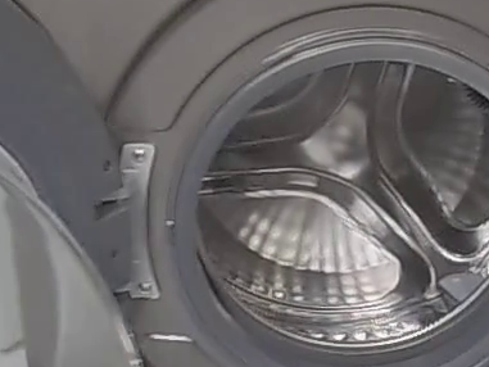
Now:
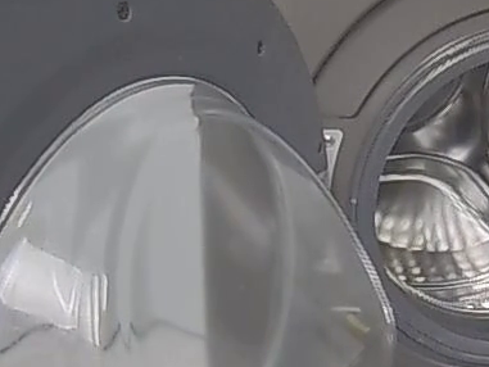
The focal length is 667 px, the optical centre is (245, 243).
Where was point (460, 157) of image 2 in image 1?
[349, 173]
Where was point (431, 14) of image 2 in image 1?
[252, 16]
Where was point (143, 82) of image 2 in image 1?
out of view
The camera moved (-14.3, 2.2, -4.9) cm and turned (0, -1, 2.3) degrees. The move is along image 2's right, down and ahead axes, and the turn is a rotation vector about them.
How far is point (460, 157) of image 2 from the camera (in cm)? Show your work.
Match in image 1: (349, 173)
Lens distortion: too large to triangulate
Depth ~ 85.6 cm
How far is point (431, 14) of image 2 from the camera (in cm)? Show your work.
Match in image 1: (252, 16)
Lens distortion: too large to triangulate
Depth ~ 51.1 cm
